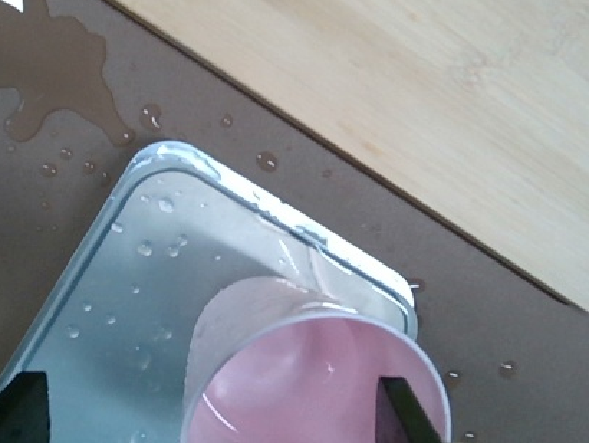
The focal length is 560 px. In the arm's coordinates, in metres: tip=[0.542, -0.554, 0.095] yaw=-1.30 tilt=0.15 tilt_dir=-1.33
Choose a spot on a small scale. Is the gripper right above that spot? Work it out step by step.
Small scale: pixel (121, 276)
Going straight down, the gripper lands at: (203, 353)
Offset right in the image ≈ -0.030 m
Offset up in the image ≈ 0.025 m
Image right, in the arm's axes = (cos(yaw), sin(yaw)) = (cos(-1.30), sin(-1.30)) = (0.267, -0.964)
Image up, in the arm's axes = (-sin(yaw), cos(yaw)) = (0.964, 0.267)
Move = offset right · image right + offset up · image up = -0.030 · (0.267, -0.964) + 0.025 · (0.964, 0.267) = (0.016, 0.036) m
New position = tip + move = (0.542, -0.554) + (0.016, 0.036) = (0.558, -0.518) m
Distance to move = √(0.016² + 0.036²) = 0.039 m
Lined up (within 0.02 m)? 0.039 ≥ 0.02, so no
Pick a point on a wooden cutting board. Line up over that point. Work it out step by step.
Wooden cutting board: pixel (476, 91)
Going straight down, the gripper lands at: (203, 353)
Offset right in the image ≈ 0.131 m
Offset up in the image ≈ 0.099 m
Image right, in the arm's axes = (cos(yaw), sin(yaw)) = (cos(-1.30), sin(-1.30)) = (0.267, -0.964)
Image up, in the arm's axes = (-sin(yaw), cos(yaw)) = (0.964, 0.267)
Move = offset right · image right + offset up · image up = 0.131 · (0.267, -0.964) + 0.099 · (0.964, 0.267) = (0.130, -0.100) m
New position = tip + move = (0.542, -0.554) + (0.130, -0.100) = (0.672, -0.654) m
Distance to move = √(0.130² + (-0.100)²) = 0.164 m
Lined up before moving (within 0.02 m)? 0.164 ≥ 0.02, so no
